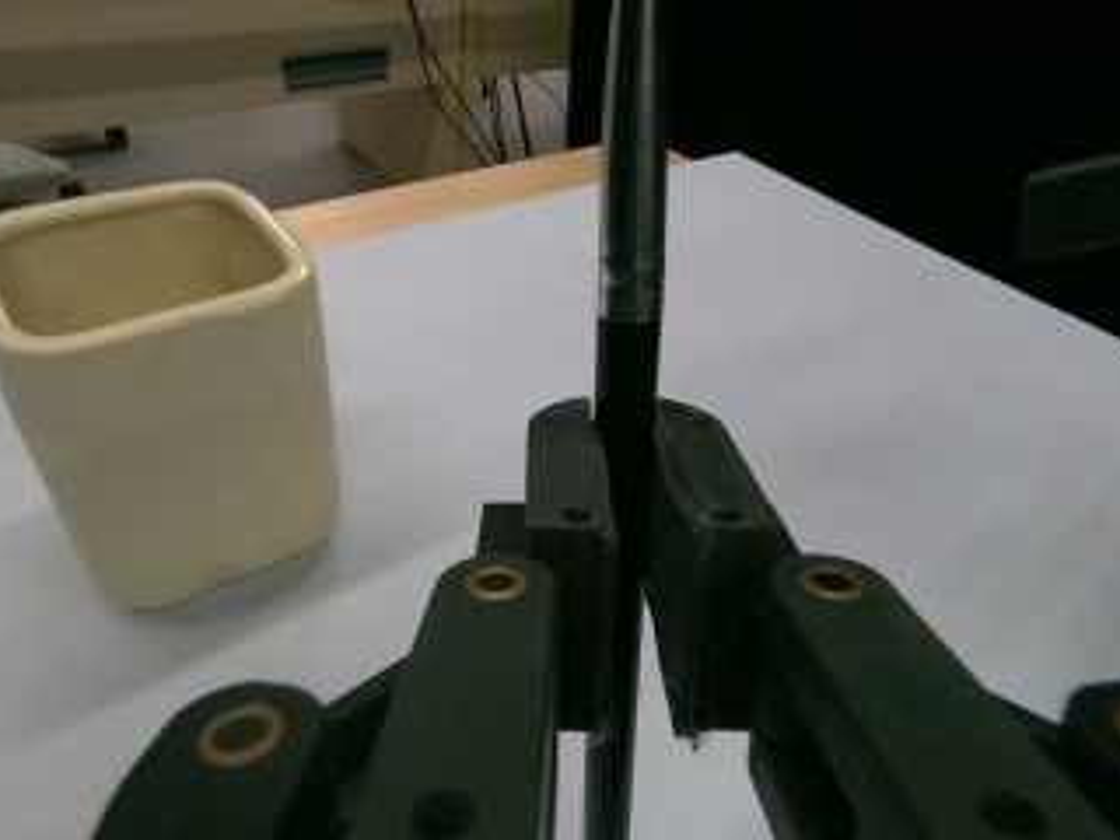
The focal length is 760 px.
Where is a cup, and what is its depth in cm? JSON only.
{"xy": [138, 288], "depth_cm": 24.7}
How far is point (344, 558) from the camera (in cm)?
26.7
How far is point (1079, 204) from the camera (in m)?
0.207
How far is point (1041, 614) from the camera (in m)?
0.275
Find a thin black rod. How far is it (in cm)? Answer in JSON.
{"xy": [628, 393], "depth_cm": 8.0}
